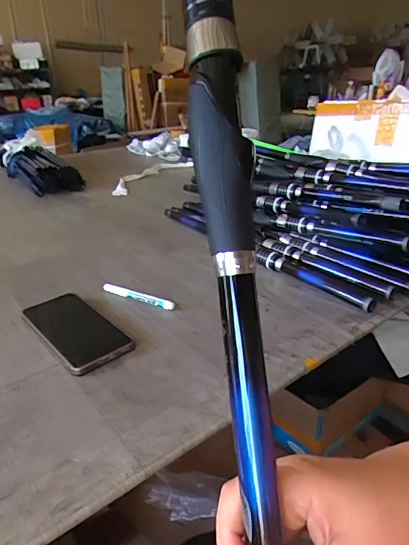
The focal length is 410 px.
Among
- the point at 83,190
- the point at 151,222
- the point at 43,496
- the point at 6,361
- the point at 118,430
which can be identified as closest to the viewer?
the point at 43,496

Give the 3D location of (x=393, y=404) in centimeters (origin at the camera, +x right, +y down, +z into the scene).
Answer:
(52.8, 37.0, 113.7)

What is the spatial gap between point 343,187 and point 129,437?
543 mm

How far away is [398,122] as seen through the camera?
0.875 meters

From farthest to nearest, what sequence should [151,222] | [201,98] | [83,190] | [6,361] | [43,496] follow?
[83,190], [151,222], [6,361], [43,496], [201,98]

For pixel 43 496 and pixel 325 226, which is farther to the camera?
pixel 325 226

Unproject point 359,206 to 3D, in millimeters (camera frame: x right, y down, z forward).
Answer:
(237, -101, 623)

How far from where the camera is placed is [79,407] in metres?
0.384

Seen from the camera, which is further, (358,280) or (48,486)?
(358,280)

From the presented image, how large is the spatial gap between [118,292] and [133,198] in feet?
1.738

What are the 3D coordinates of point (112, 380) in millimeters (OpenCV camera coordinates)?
(-95, 111, 417)

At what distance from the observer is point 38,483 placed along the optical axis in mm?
314

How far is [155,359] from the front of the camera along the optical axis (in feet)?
1.463

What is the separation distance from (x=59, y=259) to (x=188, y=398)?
16.93 inches

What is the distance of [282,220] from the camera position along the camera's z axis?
2.348 feet

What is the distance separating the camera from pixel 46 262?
0.697 metres

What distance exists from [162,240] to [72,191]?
47.6 cm

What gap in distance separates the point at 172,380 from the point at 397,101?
32.76 inches

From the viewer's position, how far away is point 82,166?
151.9cm

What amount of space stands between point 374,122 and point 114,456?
36.52 inches

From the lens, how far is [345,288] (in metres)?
0.557

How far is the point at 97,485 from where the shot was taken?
1.020 ft
